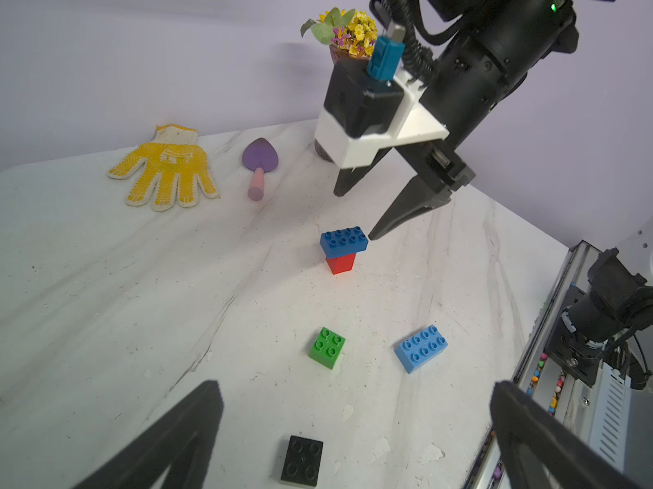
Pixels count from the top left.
How far past the fingertips, in the pointing direction, is the green brick at (327, 347)?
17.4 cm
What move in the plane perpendicular to the gripper's axis makes the tool tip face the black brick at (302, 461) head-on?
Left: 5.3 cm, then down: 18.9 cm
Ignoring left-right and up-down, how far ahead of the fingers along the gripper's axis is the lighter blue brick at (420, 347)?
19.5 cm
Determine the axial distance between the fingertips and the dark blue brick at (343, 242).
28.6 cm
